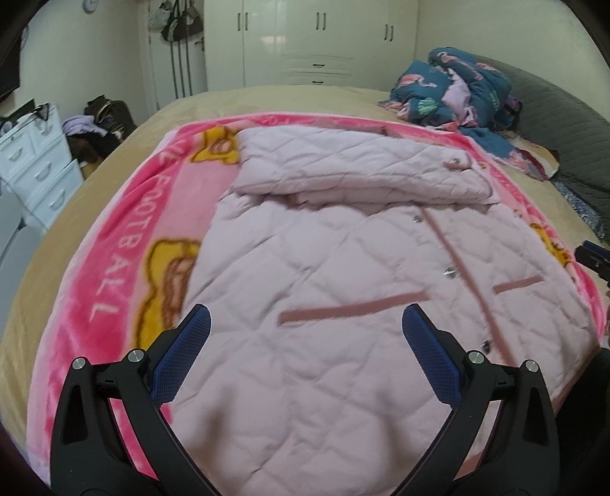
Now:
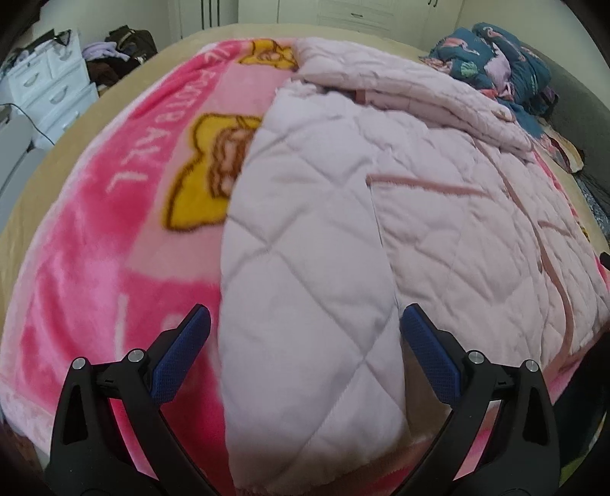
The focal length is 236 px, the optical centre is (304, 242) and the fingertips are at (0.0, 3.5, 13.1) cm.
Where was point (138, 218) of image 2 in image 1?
[116, 350]
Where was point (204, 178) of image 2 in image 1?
[159, 315]
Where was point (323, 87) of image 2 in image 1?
[258, 196]
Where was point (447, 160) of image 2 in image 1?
[376, 261]
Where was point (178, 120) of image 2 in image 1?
[137, 246]
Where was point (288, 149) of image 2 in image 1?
[214, 294]
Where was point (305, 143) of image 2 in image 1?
[229, 285]
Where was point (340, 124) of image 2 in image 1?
[264, 250]
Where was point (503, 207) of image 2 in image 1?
[440, 298]
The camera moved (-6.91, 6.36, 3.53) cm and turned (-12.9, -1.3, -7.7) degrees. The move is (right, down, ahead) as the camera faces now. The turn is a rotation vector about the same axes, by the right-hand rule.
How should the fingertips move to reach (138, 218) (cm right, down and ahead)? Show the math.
Same point in image 1: (116, 350)
Lens distortion: too large to triangulate
Depth by eye ≈ 15.2 cm
Right of the camera ≈ -13.2 cm
Down from the camera ≈ -2.0 cm
Offset = (right, down, depth) - fingertips = (-13.2, -2.0, 15.2) - (0.0, 3.5, 13.1) = (-13.2, -5.5, 2.1) cm
Between the fingers? no
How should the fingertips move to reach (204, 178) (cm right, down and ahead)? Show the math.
Same point in image 1: (159, 315)
Lens distortion: too large to triangulate
Depth by eye ≈ 18.5 cm
Right of the camera ≈ -8.6 cm
Down from the camera ≈ -5.6 cm
Offset = (right, down, depth) - fingertips = (-8.6, -5.6, 18.5) - (0.0, 3.5, 13.1) = (-8.6, -9.1, 5.4) cm
Between the fingers? no
